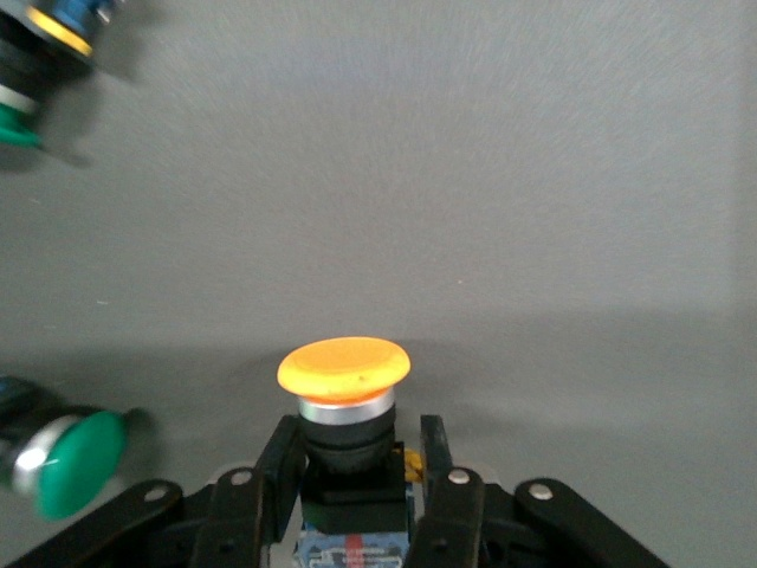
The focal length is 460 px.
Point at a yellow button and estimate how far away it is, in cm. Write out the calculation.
Pixel: (343, 369)
Endpoints: (278, 370), (409, 370)
Apparent span = 409 - 278 = 131 px
Physical span ≈ 3.9 cm
Depth = focal length · physical span / apparent span = 460 · 3.9 / 131 = 13.7 cm
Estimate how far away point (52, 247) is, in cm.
17.7
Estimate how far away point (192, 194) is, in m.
0.174
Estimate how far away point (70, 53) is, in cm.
15.2
